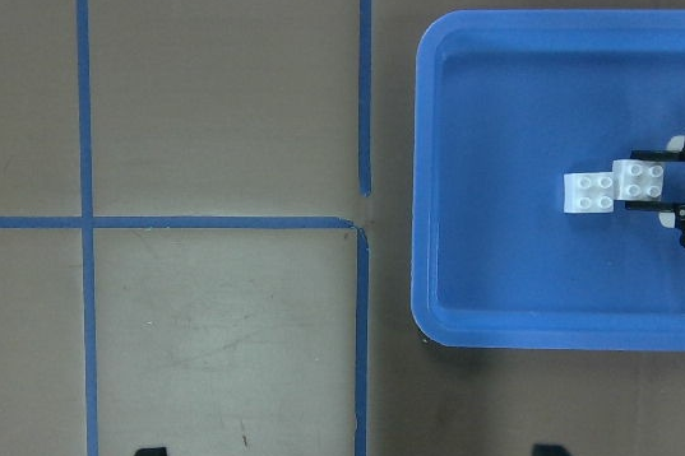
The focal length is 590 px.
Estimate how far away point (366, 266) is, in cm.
51.1
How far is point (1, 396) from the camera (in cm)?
53.8
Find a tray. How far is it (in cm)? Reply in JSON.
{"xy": [508, 111], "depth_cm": 49.3}
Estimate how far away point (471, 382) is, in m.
0.515
